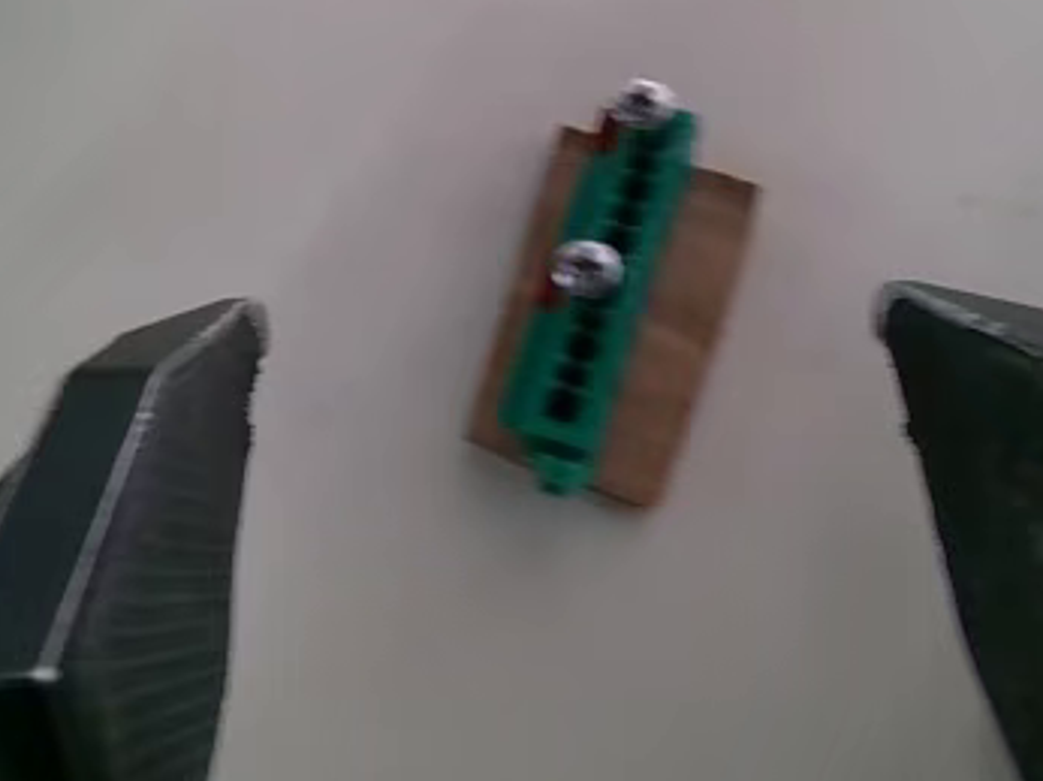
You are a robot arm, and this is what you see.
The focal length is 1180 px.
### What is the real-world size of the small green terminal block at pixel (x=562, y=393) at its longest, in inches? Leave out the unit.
2.1

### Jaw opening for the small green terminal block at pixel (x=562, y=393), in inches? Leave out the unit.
0.5

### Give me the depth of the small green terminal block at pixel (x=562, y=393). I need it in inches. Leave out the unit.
5.8

